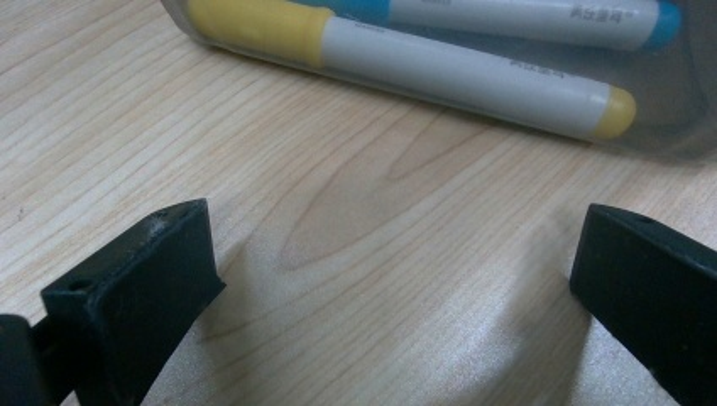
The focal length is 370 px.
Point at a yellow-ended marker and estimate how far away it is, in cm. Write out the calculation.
Pixel: (541, 97)
Edges: (402, 89), (416, 35)
Span in pixels = sqrt((416 - 402)**2 + (89 - 35)**2) = 56 px
Actual span ~ 1.6 cm
Depth = focal length * actual span / span in pixels = 370 * 1.6 / 56 = 10.6 cm
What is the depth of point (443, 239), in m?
0.105
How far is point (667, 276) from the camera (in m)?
0.064
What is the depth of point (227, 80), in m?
0.127
